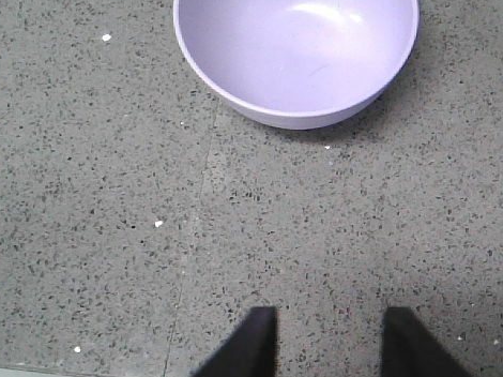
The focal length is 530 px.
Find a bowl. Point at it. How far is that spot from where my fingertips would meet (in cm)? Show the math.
Where the fingertips would meet: at (331, 345), depth: about 12.0 cm
Bowl: at (298, 50), depth: about 34.0 cm
Forward = object depth - fingertip depth = 34.0 - 12.0 = 22.0 cm
Right of the fingertips: about -2.1 cm
Down from the fingertips: about -13.4 cm
Total distance = sqrt(forward^2 + right^2 + down^2) = sqrt(22.0^2 + (-2.1)^2 + (-13.4)^2) = 25.8 cm
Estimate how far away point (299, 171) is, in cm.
32.1
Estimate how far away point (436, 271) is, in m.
0.305
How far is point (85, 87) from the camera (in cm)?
33.6
